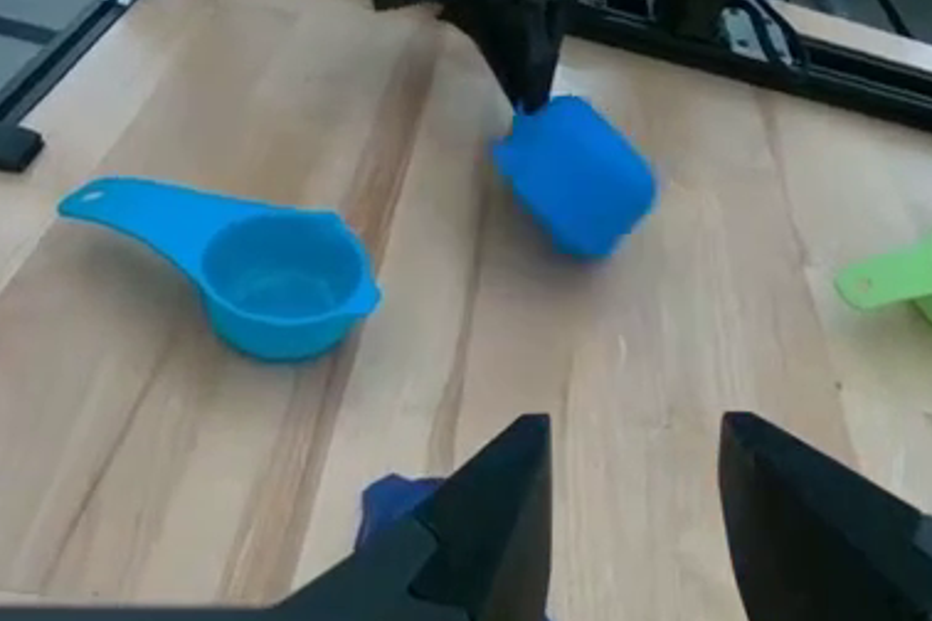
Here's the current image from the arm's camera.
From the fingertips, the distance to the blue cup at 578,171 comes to 28 cm.
